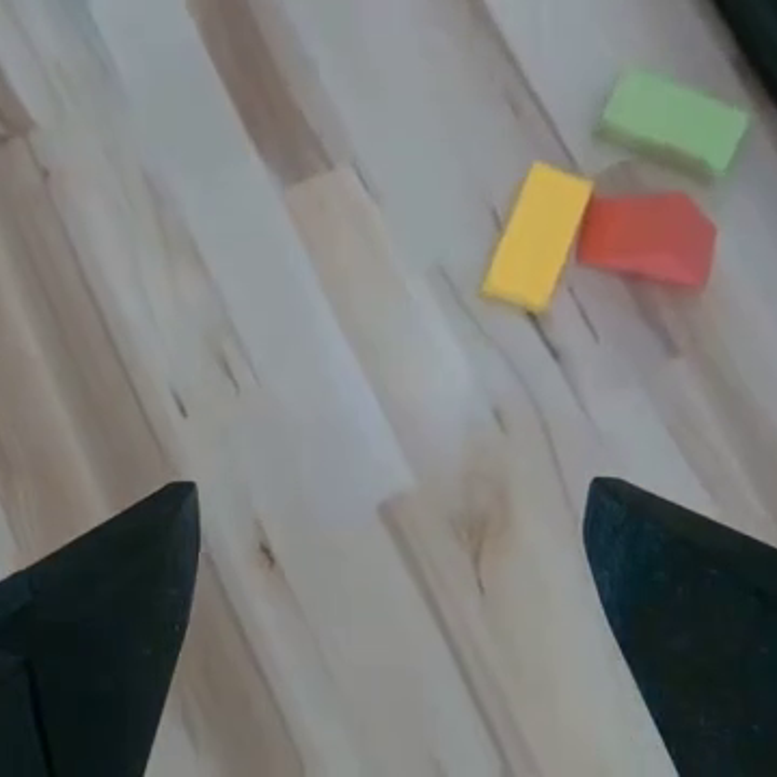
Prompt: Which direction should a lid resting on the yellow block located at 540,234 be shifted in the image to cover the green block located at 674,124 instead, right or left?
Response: right

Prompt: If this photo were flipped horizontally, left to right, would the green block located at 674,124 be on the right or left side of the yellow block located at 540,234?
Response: left

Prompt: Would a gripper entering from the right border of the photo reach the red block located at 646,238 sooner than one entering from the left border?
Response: yes

